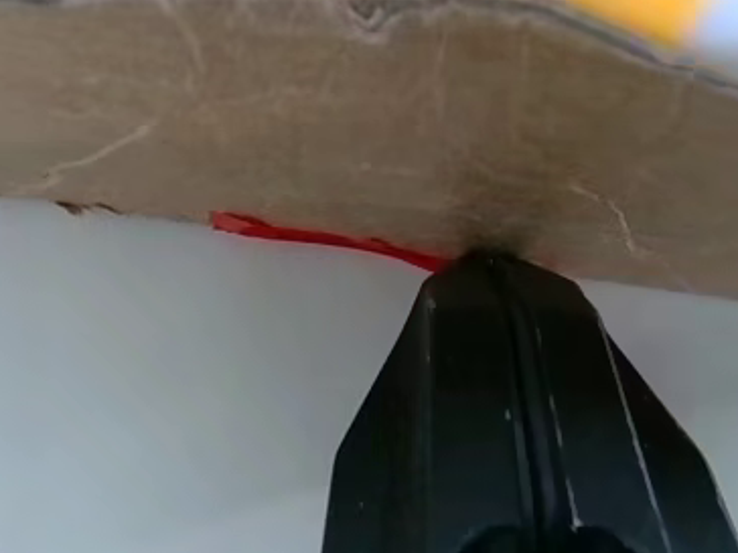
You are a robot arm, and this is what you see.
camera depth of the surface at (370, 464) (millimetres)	65
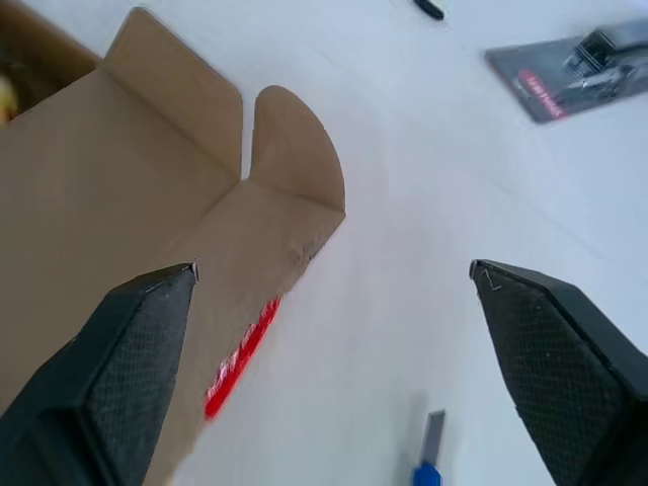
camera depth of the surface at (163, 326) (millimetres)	81
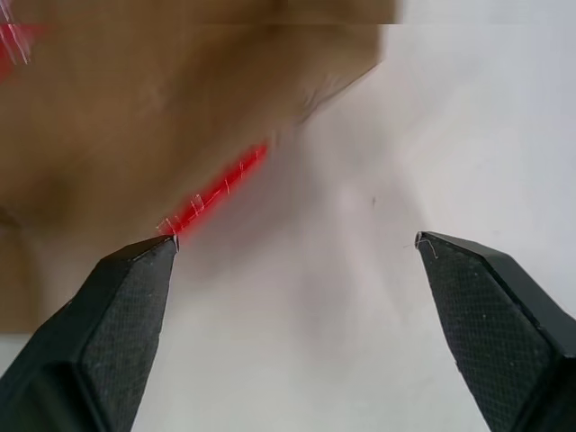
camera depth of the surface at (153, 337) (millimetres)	84
